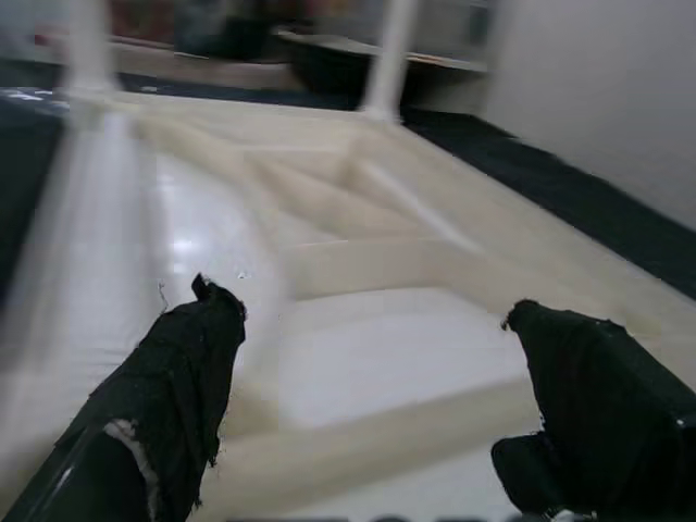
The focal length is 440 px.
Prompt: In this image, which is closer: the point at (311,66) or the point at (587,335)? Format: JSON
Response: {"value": "point at (587,335)"}

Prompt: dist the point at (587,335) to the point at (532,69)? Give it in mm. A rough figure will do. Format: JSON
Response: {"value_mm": 849}

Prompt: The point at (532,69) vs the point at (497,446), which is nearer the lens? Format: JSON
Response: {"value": "point at (497,446)"}

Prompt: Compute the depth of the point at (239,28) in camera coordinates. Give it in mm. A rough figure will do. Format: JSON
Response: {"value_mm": 974}

